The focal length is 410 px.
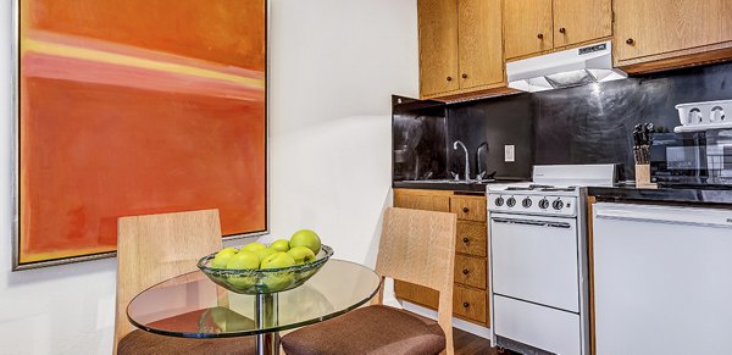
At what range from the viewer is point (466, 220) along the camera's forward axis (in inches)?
103

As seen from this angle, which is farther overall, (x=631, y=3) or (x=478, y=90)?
(x=478, y=90)

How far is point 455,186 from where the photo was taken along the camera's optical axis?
2676 mm

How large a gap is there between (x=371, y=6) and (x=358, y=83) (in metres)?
0.58

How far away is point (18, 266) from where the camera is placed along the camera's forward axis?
148 cm

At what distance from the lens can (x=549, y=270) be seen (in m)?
2.18

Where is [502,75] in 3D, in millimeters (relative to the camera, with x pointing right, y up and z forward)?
(914, 688, 2734)

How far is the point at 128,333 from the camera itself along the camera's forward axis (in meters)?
1.48

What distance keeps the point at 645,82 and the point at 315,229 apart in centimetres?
220

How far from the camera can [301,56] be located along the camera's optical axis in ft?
8.08

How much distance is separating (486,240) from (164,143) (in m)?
1.87

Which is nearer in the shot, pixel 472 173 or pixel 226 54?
pixel 226 54

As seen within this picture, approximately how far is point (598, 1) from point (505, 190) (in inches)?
46.6

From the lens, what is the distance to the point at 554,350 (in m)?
2.17

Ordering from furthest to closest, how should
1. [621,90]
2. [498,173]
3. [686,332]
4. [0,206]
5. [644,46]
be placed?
1. [498,173]
2. [621,90]
3. [644,46]
4. [686,332]
5. [0,206]

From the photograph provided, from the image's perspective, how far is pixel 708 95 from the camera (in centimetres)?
225

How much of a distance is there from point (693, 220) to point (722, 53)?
93 centimetres

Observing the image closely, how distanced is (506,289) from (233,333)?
5.91 feet

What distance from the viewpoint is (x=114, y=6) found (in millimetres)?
1711

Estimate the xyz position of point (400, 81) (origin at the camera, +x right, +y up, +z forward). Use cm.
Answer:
(26, 73, 310)

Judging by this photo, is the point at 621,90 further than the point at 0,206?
Yes

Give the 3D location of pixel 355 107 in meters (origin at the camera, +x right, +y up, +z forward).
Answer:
(-0.07, 0.47, 2.78)

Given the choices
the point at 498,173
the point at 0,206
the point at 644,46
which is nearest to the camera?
the point at 0,206
